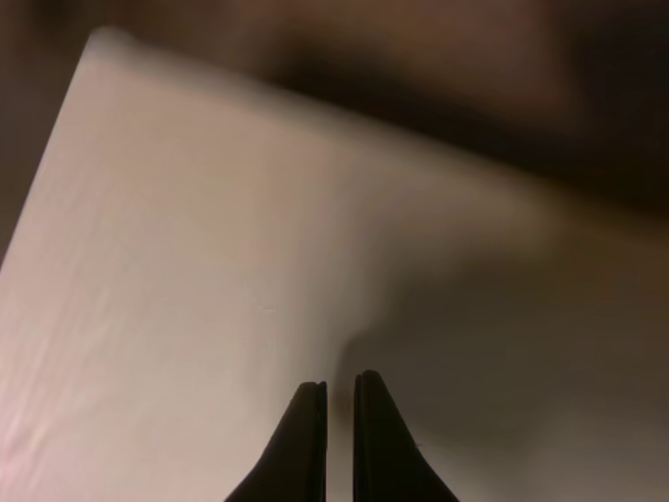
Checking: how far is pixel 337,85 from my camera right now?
21.2 centimeters
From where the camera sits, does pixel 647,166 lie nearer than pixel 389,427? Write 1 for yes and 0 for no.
0
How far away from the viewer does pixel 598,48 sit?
19.9 centimeters
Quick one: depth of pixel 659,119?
19.5 centimeters
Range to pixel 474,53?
20.5 centimeters
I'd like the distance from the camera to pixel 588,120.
19.9 centimeters
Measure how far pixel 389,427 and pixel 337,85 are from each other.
17.5 centimeters
